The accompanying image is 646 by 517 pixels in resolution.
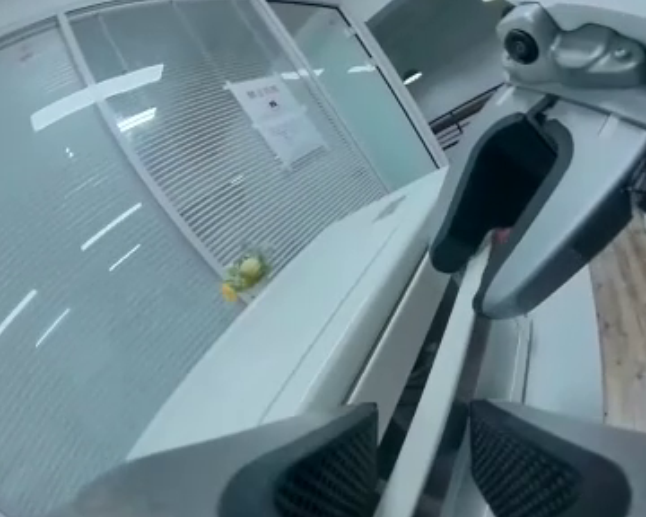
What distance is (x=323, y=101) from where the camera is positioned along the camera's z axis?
1.512m

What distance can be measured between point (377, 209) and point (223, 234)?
849 millimetres

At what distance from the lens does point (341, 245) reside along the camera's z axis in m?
0.271

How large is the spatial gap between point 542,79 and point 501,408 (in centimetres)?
14.0

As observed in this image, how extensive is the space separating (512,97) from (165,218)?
1045mm

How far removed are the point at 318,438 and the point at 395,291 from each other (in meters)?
0.098

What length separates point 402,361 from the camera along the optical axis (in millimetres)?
132

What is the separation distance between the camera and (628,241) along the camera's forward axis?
0.850m

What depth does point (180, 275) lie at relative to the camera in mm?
924

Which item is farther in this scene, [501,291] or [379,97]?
[379,97]

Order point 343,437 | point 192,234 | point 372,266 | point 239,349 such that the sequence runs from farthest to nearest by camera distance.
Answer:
1. point 192,234
2. point 239,349
3. point 372,266
4. point 343,437

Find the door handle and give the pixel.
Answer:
(442, 358)

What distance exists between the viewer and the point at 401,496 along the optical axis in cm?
6.8

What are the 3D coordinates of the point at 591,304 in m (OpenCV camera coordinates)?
(0.367, 0.067, 0.253)

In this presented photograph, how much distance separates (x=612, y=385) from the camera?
1.783 ft

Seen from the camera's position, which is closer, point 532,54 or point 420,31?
point 532,54

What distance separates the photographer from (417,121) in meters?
2.129

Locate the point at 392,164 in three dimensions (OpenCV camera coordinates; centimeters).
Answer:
(46.6, -68.4, 184.9)
